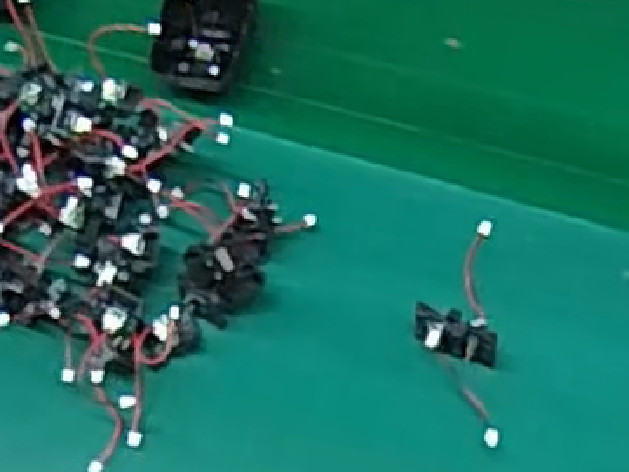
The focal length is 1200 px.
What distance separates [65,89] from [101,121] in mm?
22

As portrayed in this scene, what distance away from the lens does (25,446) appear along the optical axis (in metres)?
0.469

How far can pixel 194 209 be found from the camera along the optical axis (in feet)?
1.725

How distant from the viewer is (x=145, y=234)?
1.674 feet

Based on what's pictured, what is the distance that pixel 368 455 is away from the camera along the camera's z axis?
45.9 cm

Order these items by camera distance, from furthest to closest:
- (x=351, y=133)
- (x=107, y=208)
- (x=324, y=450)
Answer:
(x=351, y=133) > (x=107, y=208) > (x=324, y=450)

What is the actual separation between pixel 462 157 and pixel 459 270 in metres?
0.081

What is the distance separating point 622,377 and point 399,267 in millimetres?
99

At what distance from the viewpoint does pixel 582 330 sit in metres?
0.487

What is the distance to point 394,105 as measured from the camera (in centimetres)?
58.5

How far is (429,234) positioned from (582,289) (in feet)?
0.219

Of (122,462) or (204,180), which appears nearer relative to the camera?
(122,462)

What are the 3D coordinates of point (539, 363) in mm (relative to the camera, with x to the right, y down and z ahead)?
(89, 50, 477)

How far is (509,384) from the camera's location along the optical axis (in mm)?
472

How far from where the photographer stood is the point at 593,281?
0.501 metres

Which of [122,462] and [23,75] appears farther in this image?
[23,75]

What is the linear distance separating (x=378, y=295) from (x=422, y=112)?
0.415 feet

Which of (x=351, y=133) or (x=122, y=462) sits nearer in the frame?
(x=122, y=462)

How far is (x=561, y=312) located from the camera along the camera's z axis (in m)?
0.492

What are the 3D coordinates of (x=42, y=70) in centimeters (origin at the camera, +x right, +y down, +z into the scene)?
(-12.2, -7.4, 53.0)

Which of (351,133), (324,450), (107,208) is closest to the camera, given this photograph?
(324,450)

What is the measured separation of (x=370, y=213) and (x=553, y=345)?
95 millimetres

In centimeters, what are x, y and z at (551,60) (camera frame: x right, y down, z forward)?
(11.8, -8.8, 59.8)
